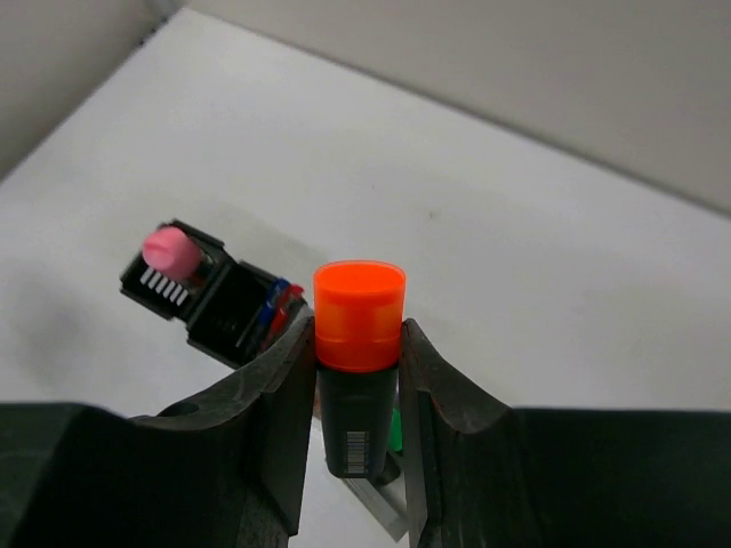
the surface at 693,166 distance from lens: 425 millimeters
distance from camera to the surface at 636,184: 484 millimeters
depth to the surface at 287,301: 379 millimeters
depth to the surface at 87,30: 695 millimeters
front-most of the surface at 439,359, the surface at 241,421: the surface at 241,421
distance from camera to the surface at 523,110: 497 millimeters
